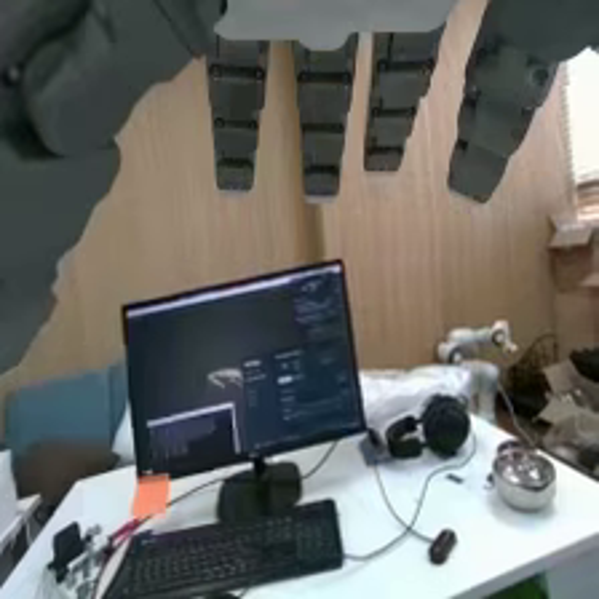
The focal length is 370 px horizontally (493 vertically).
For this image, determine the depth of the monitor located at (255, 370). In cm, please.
88.9
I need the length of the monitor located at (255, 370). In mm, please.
545
